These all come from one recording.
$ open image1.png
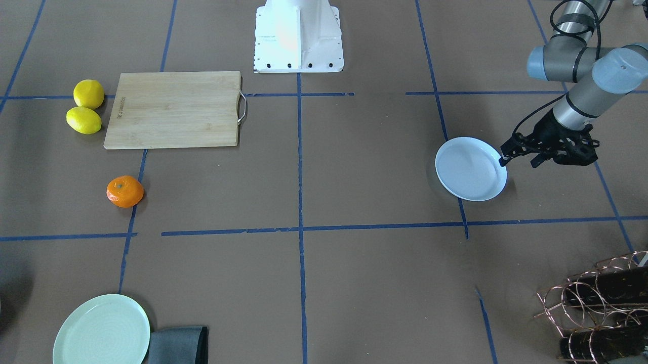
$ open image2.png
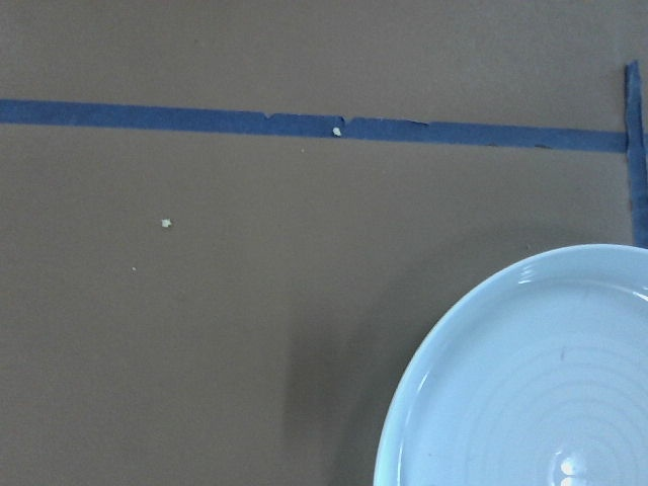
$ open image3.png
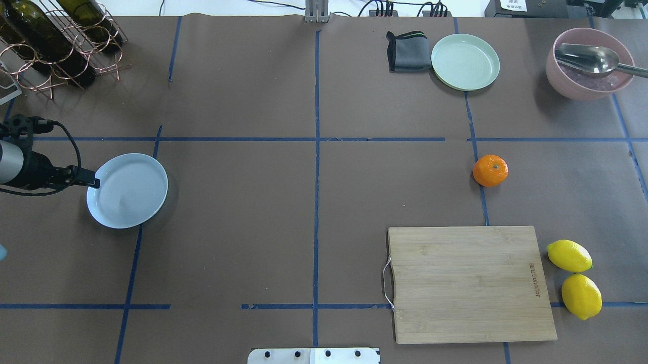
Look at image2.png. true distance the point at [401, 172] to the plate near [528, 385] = 10.1 cm
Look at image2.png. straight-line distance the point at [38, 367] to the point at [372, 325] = 12.6 cm
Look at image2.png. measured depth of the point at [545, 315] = 19.3 cm
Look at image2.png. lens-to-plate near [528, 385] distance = 19.1 cm
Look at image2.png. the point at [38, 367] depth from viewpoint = 17.2 cm
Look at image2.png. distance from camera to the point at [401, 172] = 19.9 cm
